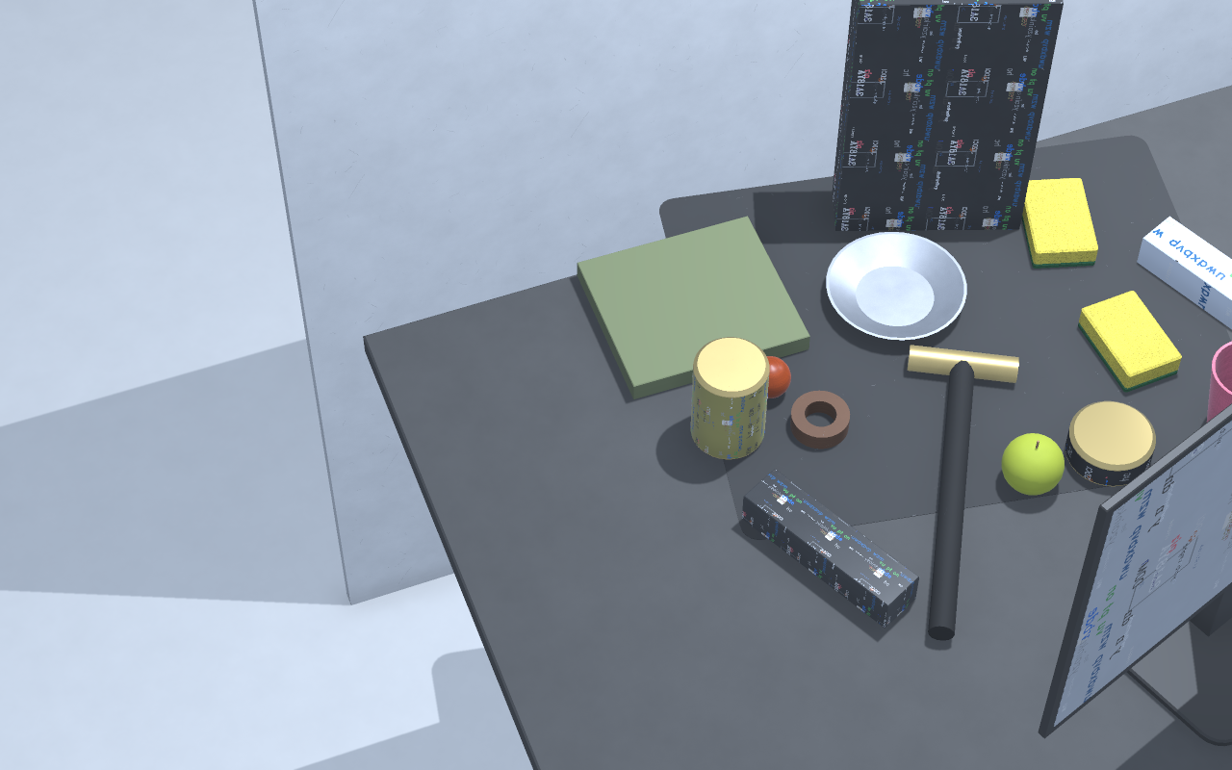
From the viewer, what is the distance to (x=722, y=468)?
8.099 feet

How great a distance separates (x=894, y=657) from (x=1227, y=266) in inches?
22.86

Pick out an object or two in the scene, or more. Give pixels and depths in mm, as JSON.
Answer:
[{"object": "plate", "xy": [896, 286], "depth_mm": 2605}, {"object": "can", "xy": [730, 397], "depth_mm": 2389}]

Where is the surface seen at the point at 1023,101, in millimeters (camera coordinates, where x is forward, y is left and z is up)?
(2501, -409, 284)

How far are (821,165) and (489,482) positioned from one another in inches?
32.33

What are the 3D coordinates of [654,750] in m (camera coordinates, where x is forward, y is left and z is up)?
(2.277, -0.036, -0.334)

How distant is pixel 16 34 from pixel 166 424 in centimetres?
87.4

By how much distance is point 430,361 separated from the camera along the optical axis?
2550 millimetres

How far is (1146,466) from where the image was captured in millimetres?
2448

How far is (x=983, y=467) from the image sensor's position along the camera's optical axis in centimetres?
246.9

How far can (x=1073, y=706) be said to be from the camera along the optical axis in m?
2.15

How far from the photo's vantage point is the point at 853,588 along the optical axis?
235.2cm

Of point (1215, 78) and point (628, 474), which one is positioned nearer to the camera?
point (628, 474)

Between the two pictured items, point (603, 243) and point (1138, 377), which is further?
point (603, 243)

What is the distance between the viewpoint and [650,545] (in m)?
2.41

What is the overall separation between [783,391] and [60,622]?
136.3 cm

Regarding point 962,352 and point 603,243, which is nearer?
point 962,352

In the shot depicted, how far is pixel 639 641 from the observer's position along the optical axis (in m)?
2.35
